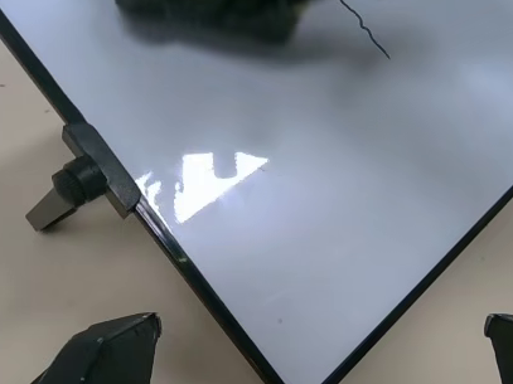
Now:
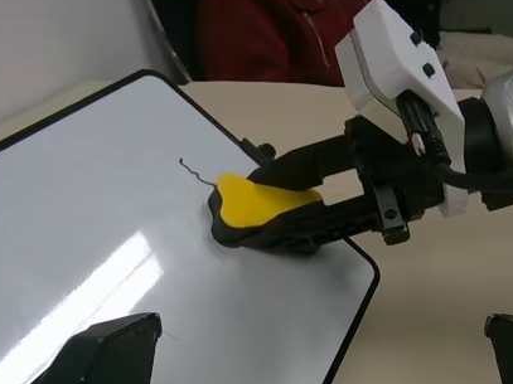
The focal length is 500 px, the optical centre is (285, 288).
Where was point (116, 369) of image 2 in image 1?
on the gripper
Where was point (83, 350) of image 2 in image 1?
on the gripper
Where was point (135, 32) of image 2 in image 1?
out of view
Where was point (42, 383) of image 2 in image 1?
on the gripper
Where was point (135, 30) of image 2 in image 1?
out of view
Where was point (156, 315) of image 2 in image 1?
on the gripper
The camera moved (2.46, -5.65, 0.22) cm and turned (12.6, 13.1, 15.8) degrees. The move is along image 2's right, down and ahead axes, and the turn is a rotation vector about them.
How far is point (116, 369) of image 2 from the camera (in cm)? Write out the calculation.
Same point in image 1: it moves with the camera, so can't triangulate
Estimated depth ≈ 7.7 cm
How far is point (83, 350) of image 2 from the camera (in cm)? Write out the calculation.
Same point in image 1: it moves with the camera, so can't triangulate
Estimated depth ≈ 7.3 cm
